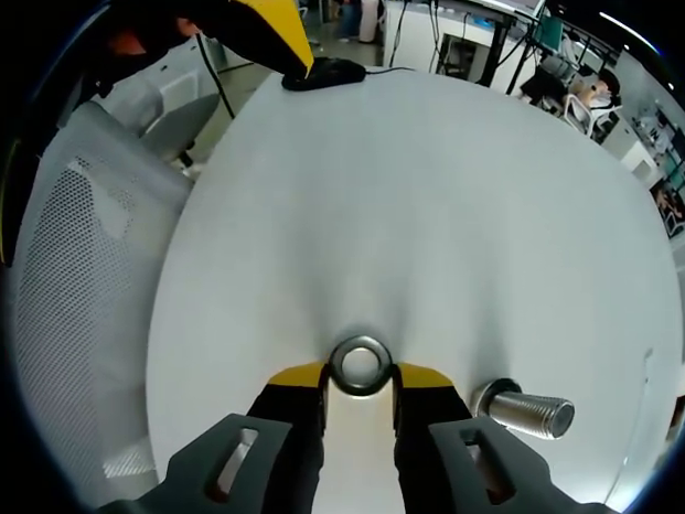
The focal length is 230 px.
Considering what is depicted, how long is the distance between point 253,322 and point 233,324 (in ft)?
0.049

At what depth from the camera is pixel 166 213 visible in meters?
0.174

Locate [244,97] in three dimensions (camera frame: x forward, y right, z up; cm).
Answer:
(163.3, -90.8, 145.3)

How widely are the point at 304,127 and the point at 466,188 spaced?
0.163 metres

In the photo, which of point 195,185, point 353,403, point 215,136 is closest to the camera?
point 353,403

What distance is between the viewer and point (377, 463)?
0.096 metres

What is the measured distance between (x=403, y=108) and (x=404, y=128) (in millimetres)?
42

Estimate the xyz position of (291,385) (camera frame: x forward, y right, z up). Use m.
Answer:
(0.079, -0.020, -0.049)

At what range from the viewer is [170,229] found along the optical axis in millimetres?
175

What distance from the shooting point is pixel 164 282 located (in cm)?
15.1

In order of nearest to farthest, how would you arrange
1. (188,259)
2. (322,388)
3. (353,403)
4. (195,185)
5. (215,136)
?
(322,388)
(353,403)
(188,259)
(195,185)
(215,136)

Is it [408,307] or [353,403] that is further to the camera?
[408,307]

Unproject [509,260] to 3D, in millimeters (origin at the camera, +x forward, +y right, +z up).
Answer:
(141, 122, -2)

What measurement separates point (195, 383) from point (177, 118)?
52.96 inches

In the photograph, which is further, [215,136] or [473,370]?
[215,136]

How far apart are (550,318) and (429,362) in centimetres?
10.9

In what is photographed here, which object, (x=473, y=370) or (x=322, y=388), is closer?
(x=322, y=388)

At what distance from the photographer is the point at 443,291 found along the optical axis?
0.136 metres

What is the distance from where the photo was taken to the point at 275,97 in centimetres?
24.6

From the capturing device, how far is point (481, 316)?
128 millimetres

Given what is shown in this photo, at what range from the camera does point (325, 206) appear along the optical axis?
166 mm

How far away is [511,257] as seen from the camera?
0.142m

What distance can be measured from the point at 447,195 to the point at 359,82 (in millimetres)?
213
